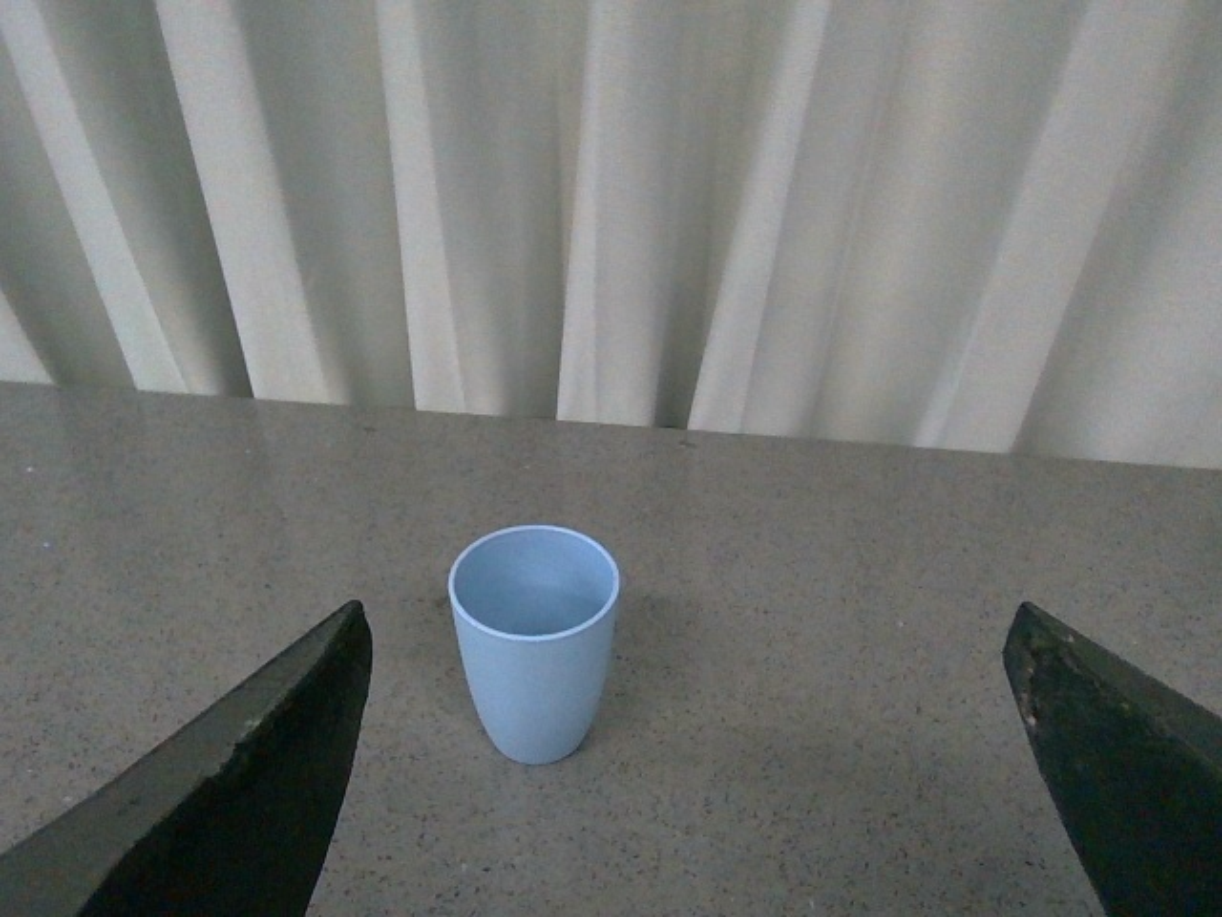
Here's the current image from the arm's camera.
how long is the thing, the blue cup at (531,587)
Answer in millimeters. 117
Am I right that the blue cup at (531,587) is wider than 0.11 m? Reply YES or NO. NO
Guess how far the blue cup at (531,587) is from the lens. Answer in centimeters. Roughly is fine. 40
